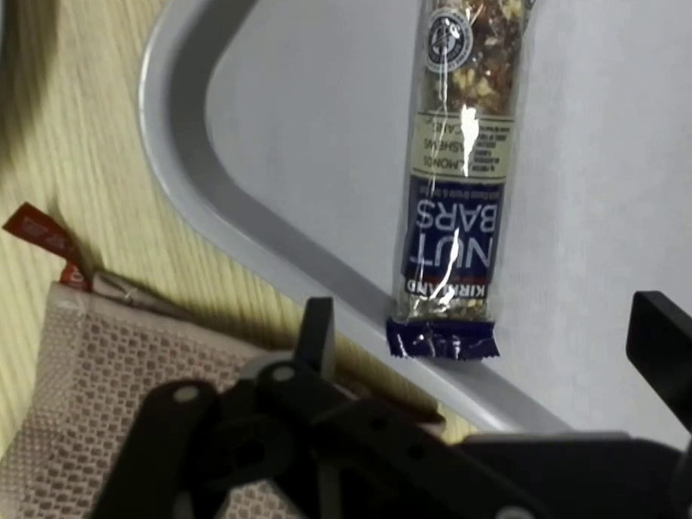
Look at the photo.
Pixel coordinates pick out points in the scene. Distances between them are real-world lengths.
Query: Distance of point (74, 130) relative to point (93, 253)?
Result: 4.9 centimeters
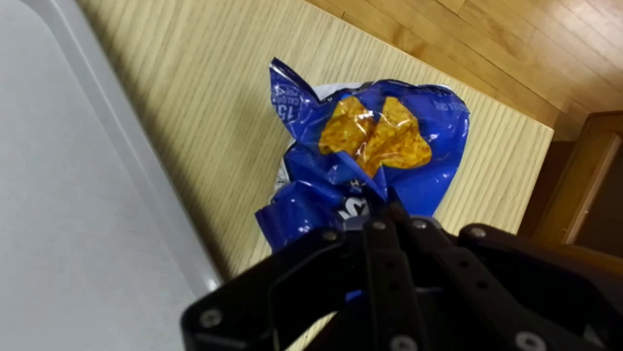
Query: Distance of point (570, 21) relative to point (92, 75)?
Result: 133.4 centimeters
